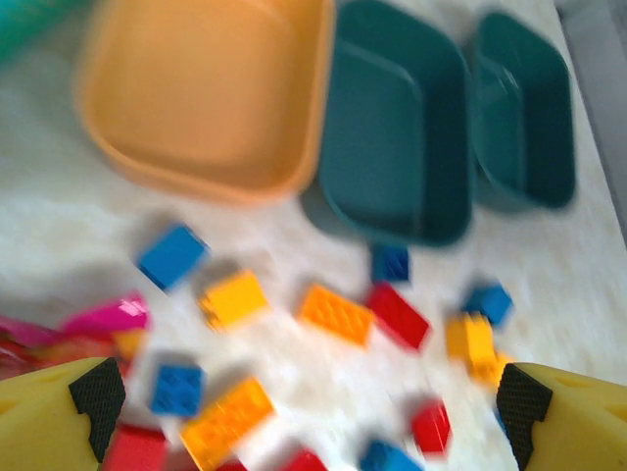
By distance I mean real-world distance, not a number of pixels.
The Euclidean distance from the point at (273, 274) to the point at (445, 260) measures 7.9 inches.
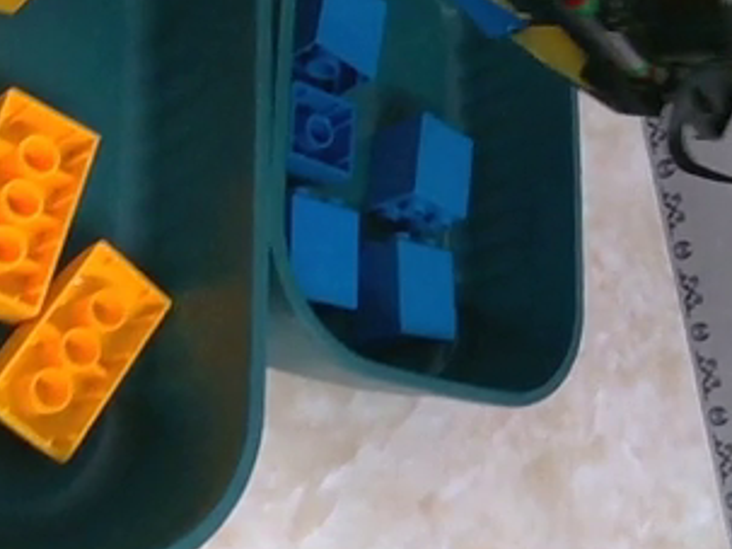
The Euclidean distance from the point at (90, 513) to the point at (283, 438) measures 3.6 inches.
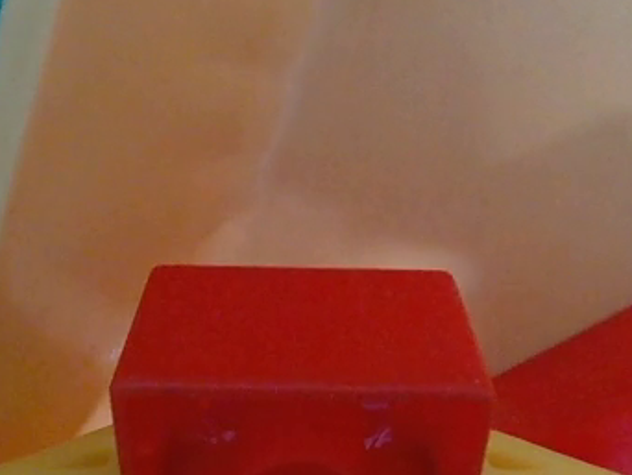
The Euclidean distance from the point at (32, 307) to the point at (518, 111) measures 3.1 inches.
